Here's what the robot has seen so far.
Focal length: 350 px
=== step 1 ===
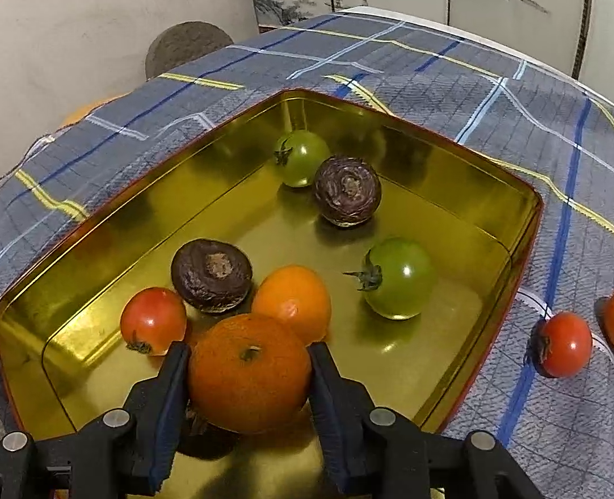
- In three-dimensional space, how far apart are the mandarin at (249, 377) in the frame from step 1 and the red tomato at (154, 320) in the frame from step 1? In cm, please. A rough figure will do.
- They're about 7 centimeters apart.
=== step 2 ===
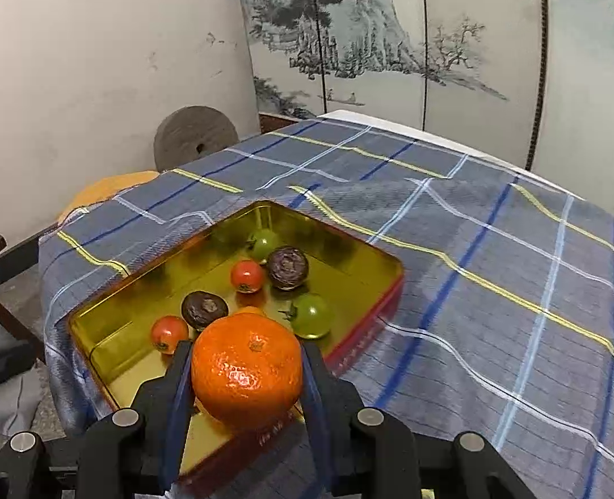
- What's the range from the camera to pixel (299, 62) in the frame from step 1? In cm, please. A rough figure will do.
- About 37 centimeters.
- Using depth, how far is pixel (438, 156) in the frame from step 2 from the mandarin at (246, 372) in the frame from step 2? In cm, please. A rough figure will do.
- My estimate is 57 centimeters.
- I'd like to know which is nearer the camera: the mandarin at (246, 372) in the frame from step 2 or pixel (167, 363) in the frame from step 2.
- The nearer one is the mandarin at (246, 372) in the frame from step 2.
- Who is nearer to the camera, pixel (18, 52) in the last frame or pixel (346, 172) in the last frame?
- That would be pixel (346, 172) in the last frame.
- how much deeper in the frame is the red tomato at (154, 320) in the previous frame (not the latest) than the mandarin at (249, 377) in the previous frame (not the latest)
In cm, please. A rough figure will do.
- Approximately 5 centimeters.
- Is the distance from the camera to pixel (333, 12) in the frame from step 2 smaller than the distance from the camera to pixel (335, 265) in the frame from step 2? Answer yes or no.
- no
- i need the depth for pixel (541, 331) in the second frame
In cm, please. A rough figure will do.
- Pixel (541, 331) in the second frame sits about 27 centimeters away.
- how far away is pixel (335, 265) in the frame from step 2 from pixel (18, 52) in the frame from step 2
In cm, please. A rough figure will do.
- roughly 155 centimeters
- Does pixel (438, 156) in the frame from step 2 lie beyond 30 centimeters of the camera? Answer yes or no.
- yes
